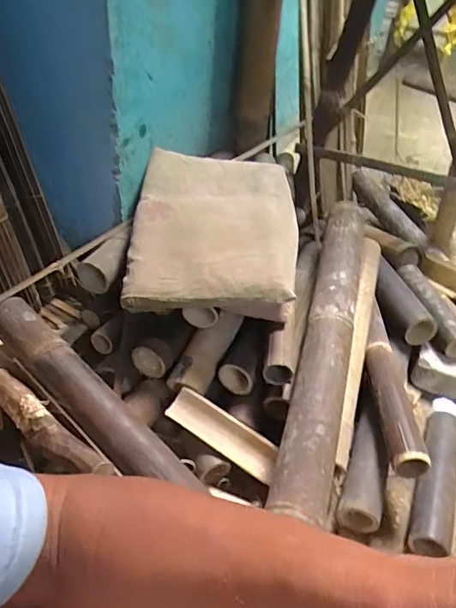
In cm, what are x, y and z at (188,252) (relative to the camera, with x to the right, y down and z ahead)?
(-6.8, -8.8, 82.4)

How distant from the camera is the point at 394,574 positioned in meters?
0.186

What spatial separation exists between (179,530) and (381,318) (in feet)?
2.788

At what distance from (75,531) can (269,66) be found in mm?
1329

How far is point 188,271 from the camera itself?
802mm

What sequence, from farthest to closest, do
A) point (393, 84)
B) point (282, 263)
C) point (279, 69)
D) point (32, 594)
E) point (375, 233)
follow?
point (393, 84) → point (279, 69) → point (375, 233) → point (282, 263) → point (32, 594)

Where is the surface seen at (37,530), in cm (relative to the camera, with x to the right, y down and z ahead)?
(-9.9, 11.7, 25.1)

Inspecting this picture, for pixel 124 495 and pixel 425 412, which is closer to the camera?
pixel 124 495

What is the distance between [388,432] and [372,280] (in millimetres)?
347

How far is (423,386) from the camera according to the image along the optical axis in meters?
0.999

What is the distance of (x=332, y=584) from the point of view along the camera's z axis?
190mm

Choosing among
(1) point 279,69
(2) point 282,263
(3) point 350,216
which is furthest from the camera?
(1) point 279,69

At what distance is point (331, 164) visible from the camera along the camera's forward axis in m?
1.356

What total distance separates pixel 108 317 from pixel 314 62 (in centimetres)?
80.2

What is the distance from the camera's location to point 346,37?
108.6cm

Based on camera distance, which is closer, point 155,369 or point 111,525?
point 111,525

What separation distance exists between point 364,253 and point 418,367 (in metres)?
0.262

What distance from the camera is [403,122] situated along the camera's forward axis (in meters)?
2.482

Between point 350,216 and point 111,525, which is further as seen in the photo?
point 350,216

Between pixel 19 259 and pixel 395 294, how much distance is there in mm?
798

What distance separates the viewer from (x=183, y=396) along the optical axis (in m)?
0.837

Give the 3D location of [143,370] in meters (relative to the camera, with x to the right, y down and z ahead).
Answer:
(-0.155, 0.122, 0.891)

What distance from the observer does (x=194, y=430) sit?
2.653 feet
